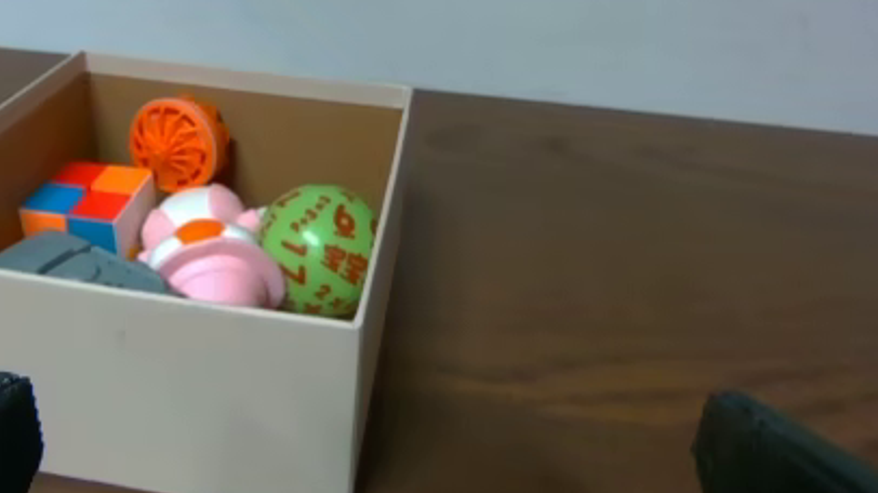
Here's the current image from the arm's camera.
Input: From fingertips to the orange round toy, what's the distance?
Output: 11.4 in
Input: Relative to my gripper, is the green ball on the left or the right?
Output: left
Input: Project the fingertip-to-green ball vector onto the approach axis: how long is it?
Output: 8.5 in
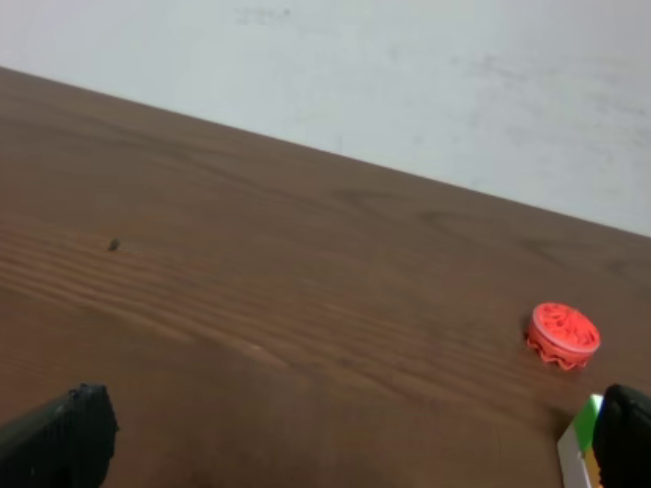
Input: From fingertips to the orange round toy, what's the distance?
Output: 12.8 in
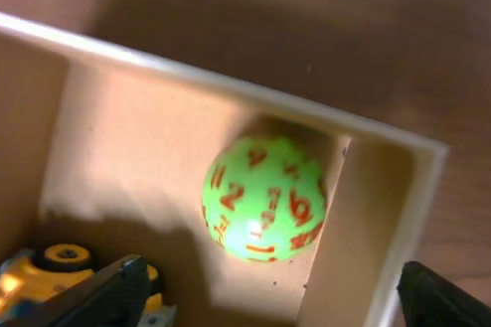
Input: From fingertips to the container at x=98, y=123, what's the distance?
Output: 6.5 in
